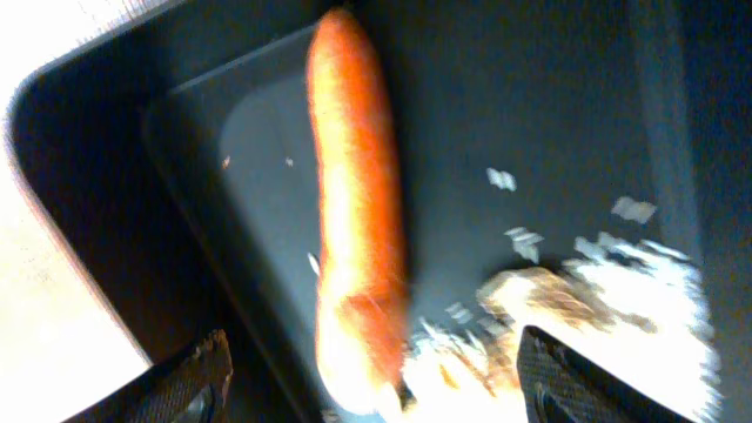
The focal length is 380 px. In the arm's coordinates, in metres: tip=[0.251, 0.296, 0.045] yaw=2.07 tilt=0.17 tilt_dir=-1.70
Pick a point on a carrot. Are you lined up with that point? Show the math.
Carrot: at (361, 313)
Where the gripper would land: (389, 271)
Gap right in the image ≈ -0.009 m
Gap up in the image ≈ -0.014 m
Image right, in the arm's axes = (cos(yaw), sin(yaw)) = (cos(2.07), sin(2.07)) = (-0.479, 0.878)
Image up, in the arm's axes = (-sin(yaw), cos(yaw)) = (-0.878, -0.479)
Move = gap right · image right + gap up · image up = -0.009 · (-0.479, 0.878) + (-0.014) · (-0.878, -0.479) = (0.017, -0.001) m
Goal = tip + move = (0.251, 0.296) + (0.017, -0.001) = (0.268, 0.295) m
Distance to move = √(0.017² + (-0.001)²) = 0.017 m
Lined up (within 0.02 m)? 0.017 < 0.02, so yes
